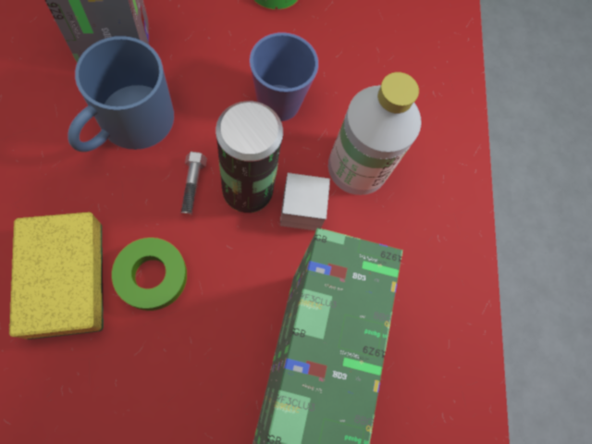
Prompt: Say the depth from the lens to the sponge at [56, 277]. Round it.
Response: 17 in.

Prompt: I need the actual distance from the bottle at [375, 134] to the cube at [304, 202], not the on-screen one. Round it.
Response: 4 in.

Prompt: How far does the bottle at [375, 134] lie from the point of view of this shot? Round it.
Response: 16 in.

